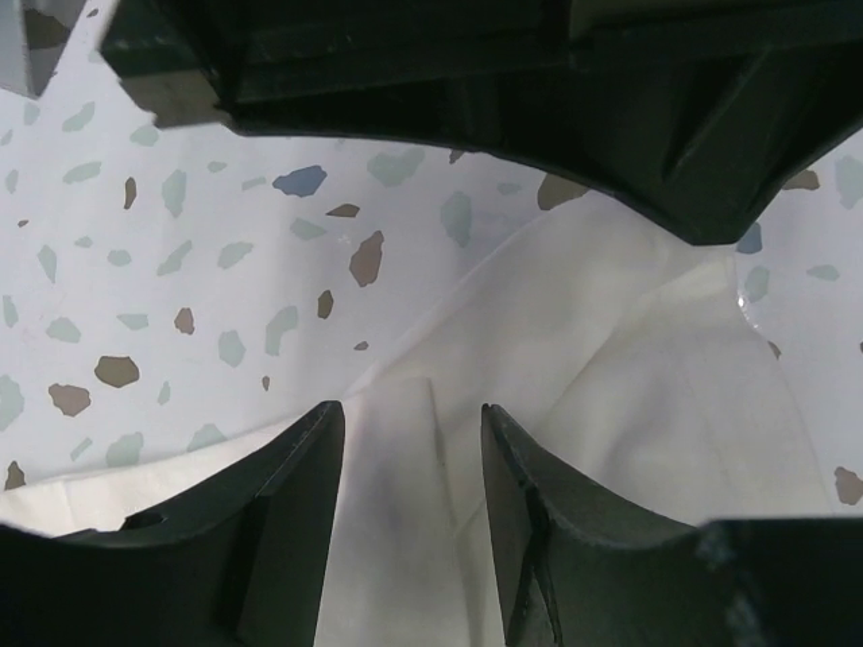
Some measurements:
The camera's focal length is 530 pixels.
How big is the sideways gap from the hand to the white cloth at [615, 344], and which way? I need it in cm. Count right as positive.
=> +6.4
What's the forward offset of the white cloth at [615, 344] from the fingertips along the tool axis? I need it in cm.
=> 2.6
